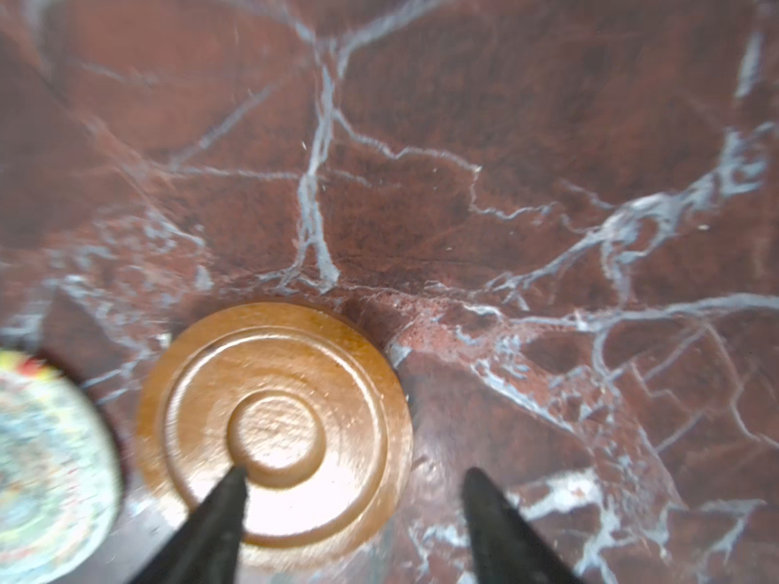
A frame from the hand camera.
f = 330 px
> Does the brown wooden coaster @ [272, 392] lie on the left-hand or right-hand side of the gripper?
left
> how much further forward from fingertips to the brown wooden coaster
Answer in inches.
1.5 in
